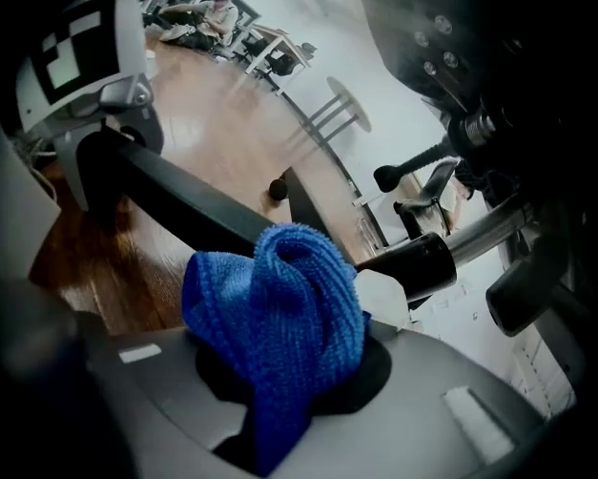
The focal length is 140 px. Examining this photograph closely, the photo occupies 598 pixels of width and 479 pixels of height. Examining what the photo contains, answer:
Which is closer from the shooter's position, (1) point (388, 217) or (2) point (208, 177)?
(2) point (208, 177)

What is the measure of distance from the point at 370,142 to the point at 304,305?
271.7cm

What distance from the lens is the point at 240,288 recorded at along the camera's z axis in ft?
0.208

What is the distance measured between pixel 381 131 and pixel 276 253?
278.8cm

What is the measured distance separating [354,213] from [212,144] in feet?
4.437

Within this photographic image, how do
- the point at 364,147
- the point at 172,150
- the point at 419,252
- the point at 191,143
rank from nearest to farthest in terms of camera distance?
the point at 419,252
the point at 172,150
the point at 191,143
the point at 364,147

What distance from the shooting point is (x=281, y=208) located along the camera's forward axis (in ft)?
1.374

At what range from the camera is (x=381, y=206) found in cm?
215.1

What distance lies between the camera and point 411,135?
64.32 inches

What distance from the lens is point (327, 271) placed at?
0.205 feet

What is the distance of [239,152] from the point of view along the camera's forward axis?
15.74 inches

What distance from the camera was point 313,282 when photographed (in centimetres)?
6.3

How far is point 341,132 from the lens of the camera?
2034 mm

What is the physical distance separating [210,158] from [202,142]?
65mm

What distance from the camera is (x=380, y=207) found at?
216.8 cm

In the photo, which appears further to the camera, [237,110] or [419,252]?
[237,110]

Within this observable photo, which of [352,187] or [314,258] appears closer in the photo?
[314,258]

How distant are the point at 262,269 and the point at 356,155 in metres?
2.656

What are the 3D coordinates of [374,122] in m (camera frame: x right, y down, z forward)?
(1.223, -1.873, 1.789)

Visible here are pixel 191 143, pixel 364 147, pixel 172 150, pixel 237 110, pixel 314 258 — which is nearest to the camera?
pixel 314 258

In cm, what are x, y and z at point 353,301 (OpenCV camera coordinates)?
(2.4, 2.7, 5.9)

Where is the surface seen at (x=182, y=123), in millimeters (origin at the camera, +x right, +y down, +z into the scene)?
(-308, -307, 253)

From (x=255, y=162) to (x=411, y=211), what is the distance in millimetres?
1124
